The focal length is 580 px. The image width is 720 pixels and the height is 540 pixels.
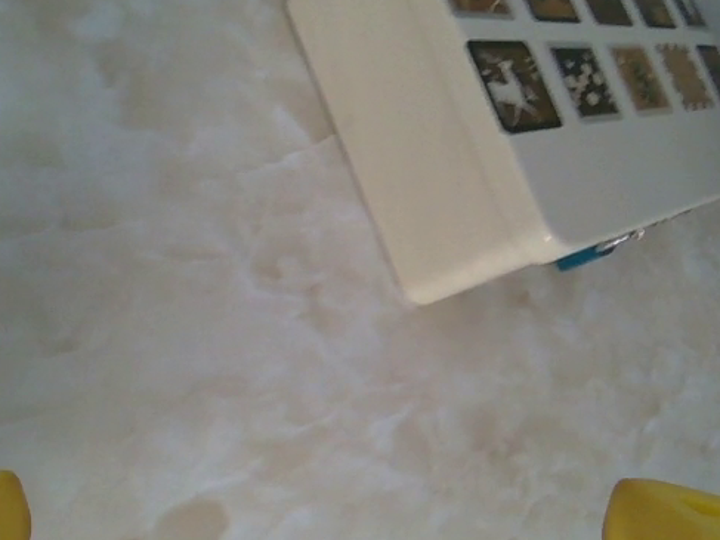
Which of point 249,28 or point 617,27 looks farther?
point 617,27

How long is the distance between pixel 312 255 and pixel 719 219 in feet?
1.325

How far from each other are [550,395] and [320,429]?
0.144 m

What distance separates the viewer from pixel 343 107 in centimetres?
27.8

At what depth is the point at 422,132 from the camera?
24.5 centimetres

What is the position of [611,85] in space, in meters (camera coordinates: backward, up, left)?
(-0.274, 0.083, -0.113)

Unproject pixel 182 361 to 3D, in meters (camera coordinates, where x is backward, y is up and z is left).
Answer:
(-0.205, -0.033, 0.064)

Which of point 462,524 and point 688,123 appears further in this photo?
point 688,123

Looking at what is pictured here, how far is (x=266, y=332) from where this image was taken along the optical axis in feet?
0.748

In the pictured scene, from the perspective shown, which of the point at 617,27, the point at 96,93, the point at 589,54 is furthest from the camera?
the point at 617,27

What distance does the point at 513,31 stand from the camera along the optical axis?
0.241m

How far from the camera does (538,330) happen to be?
324 mm

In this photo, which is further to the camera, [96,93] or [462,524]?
[462,524]

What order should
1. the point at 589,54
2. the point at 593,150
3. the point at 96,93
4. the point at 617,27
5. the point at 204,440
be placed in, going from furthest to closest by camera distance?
the point at 617,27, the point at 589,54, the point at 593,150, the point at 96,93, the point at 204,440

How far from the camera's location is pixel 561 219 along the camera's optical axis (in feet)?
0.712

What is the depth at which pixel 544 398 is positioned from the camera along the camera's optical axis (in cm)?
30.8

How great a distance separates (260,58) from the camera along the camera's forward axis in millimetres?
275

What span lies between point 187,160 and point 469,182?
0.113 meters

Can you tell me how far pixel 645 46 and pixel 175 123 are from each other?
23.8 centimetres

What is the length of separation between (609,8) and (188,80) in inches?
8.22

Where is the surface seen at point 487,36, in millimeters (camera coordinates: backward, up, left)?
(-228, 89, -48)

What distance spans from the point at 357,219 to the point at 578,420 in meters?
0.164

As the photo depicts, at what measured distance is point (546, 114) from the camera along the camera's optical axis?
0.767ft
